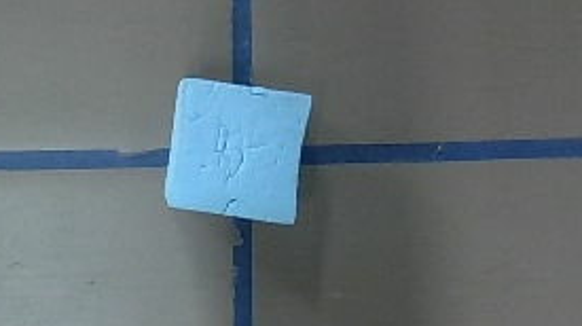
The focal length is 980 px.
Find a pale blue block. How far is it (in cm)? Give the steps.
Location: (238, 134)
Edge pixels: (228, 214), (245, 86)
Apparent span = √((245 - 228)² + (214 - 86)²) = 129 px
Real span ≈ 5.9 cm
Depth = focal length × real span / apparent span = 980 × 5.9 / 129 = 44.8 cm
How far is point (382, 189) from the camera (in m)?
0.51
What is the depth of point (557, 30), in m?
0.49
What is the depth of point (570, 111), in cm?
49.9
